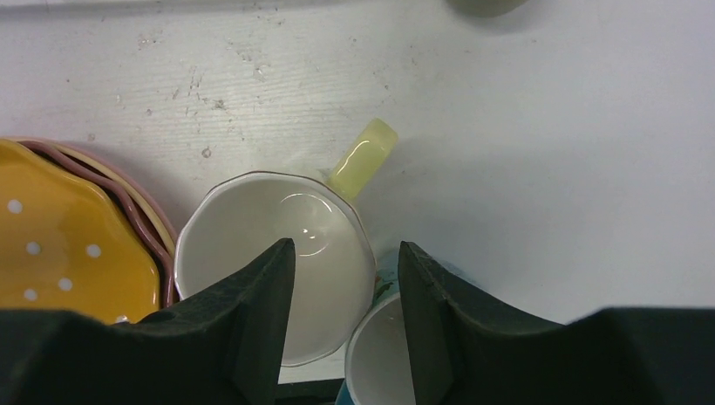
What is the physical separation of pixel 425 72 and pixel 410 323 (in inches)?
7.33

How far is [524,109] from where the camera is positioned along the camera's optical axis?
0.260m

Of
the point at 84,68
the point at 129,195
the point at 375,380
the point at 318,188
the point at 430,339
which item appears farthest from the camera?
the point at 84,68

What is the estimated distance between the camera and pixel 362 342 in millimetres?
169

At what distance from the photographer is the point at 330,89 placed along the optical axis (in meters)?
0.253

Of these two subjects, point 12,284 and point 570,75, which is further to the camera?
point 570,75

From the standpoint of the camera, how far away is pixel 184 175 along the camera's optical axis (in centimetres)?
25.8

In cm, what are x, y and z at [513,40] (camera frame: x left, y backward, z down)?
(-10.5, -25.3, -10.9)

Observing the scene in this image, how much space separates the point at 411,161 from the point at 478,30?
97 mm

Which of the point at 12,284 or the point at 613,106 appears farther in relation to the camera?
the point at 613,106

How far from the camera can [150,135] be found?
0.830 ft

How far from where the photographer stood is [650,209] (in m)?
0.274

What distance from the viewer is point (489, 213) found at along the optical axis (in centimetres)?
27.0

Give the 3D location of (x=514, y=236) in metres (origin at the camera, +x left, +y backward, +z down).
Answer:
(-0.113, -0.273, 0.025)

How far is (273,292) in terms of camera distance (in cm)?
10.6

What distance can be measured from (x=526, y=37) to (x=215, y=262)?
0.785ft

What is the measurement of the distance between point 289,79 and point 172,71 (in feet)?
0.257

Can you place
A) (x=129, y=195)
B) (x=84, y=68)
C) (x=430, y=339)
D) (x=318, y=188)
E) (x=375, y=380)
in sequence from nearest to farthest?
1. (x=430, y=339)
2. (x=318, y=188)
3. (x=375, y=380)
4. (x=129, y=195)
5. (x=84, y=68)

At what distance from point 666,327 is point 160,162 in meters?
0.278

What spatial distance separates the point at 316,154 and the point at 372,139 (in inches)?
4.12

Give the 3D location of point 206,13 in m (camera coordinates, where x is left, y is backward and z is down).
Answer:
(0.099, -0.243, -0.123)

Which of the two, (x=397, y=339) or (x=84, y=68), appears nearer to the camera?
(x=397, y=339)

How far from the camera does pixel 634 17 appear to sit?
0.830ft
